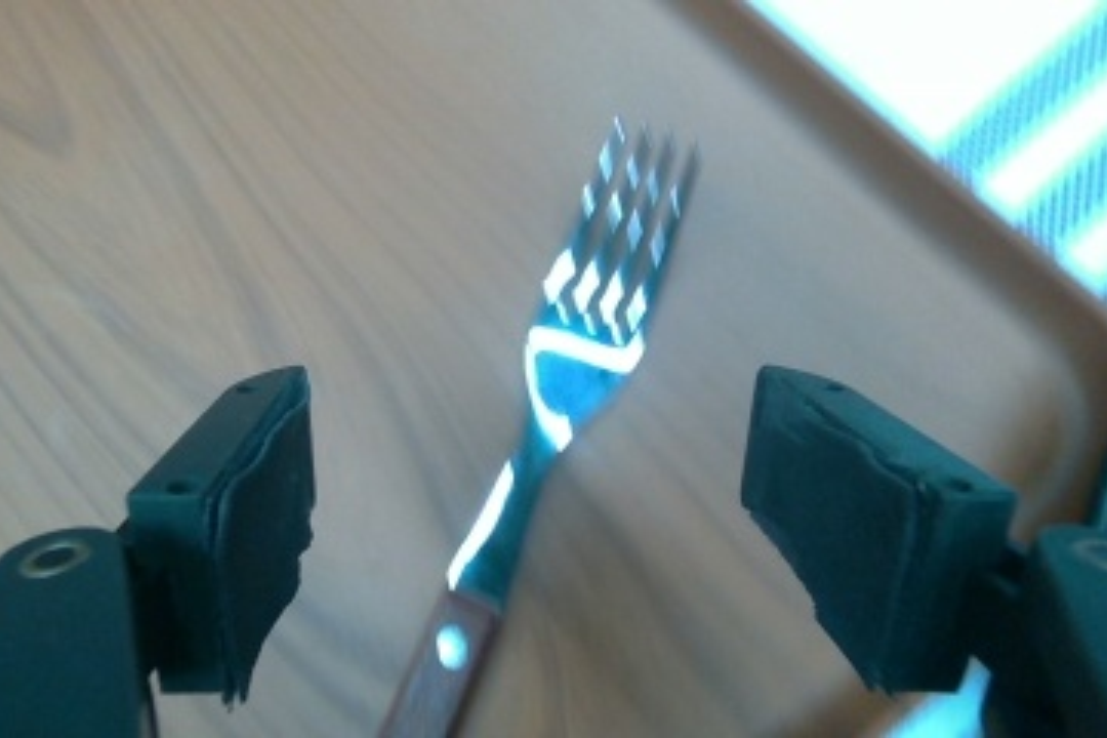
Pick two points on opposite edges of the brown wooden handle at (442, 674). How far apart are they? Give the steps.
Physical size ≈ 1.4 cm
Edges: (413, 661), (472, 687)
Apparent size = √((472 - 413)² + (687 - 661)²) = 64 px
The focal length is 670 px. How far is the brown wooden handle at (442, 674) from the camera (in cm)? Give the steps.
Distance from the camera = focal length × physical size / apparent size = 670 × 1.4 / 64 = 14.7 cm
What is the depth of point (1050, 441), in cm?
14.0
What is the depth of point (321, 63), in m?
0.181
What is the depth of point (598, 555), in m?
0.147
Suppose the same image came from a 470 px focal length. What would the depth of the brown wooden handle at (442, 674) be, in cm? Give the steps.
Distance from the camera = focal length × physical size / apparent size = 470 × 1.4 / 64 = 10.3 cm
